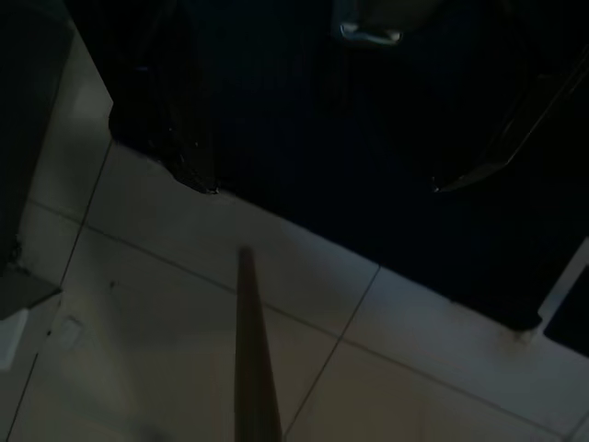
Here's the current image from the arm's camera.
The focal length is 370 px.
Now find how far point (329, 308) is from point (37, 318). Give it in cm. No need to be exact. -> 59 cm
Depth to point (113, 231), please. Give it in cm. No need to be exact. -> 74 cm
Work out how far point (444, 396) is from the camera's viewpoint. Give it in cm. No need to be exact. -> 79 cm
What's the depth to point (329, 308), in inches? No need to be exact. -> 30 in
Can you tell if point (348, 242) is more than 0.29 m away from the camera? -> yes
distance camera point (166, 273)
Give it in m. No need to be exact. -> 0.75 m
